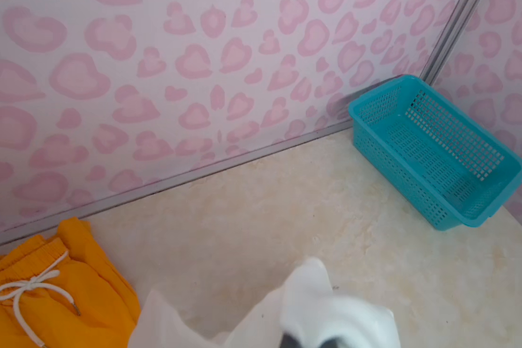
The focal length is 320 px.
Using clock directions with 12 straight ahead, is the white drawstring nearer 9 o'clock or 3 o'clock for someone behind the camera facing the same way? 9 o'clock
To centre the white drawstring in a zoomed-in view, which direction should the image itself be dragged, left or right? right
